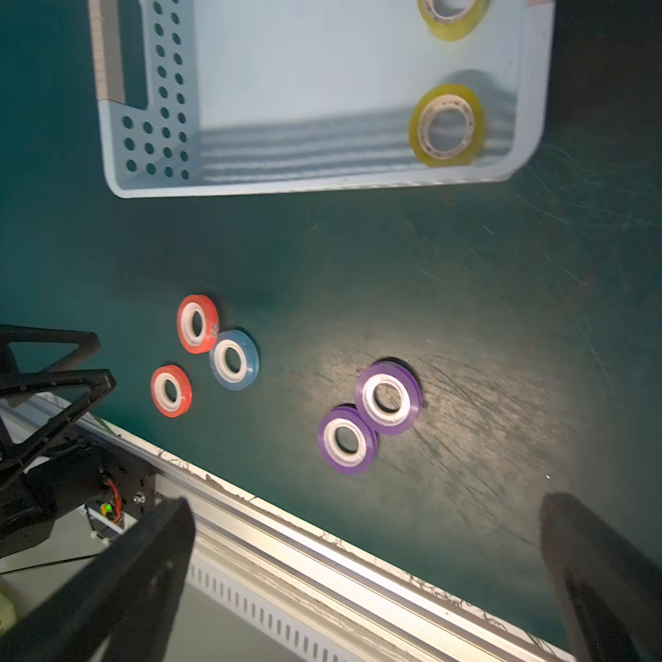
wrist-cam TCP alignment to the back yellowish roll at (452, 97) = Right by 0.057 m, then up by 0.099 m
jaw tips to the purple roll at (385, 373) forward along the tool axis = 0.179 m
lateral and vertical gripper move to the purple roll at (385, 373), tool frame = Right by 0.021 m, then down by 0.077 m
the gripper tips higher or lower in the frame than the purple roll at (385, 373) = Lower
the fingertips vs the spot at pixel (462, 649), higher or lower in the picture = Higher
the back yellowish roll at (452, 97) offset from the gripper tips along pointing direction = 0.203 m
